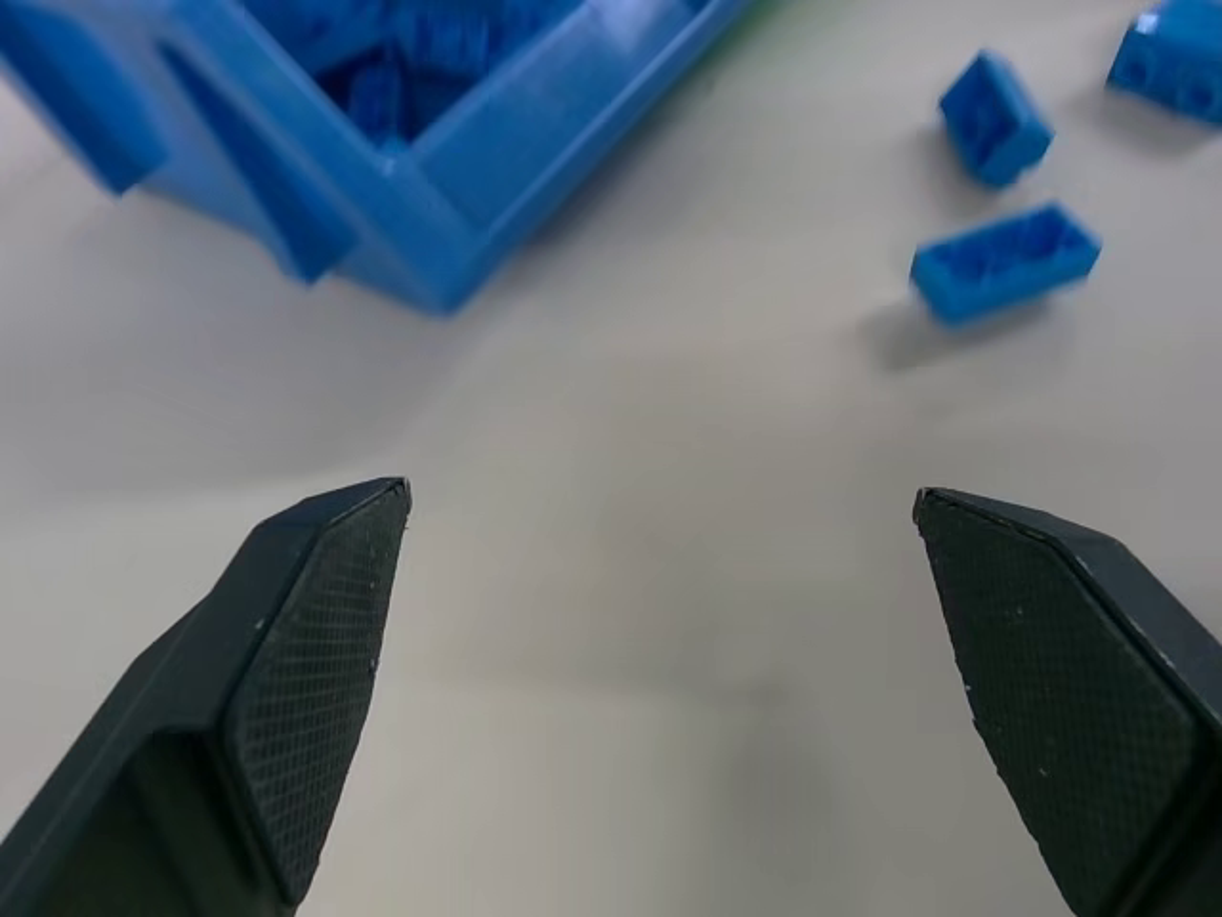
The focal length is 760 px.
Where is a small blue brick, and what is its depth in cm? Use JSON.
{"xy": [1007, 262], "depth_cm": 15.4}
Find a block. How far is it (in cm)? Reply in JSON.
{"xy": [1169, 58], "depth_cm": 17.9}
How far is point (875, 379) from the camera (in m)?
0.156
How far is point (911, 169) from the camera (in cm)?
18.9
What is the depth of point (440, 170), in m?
0.148
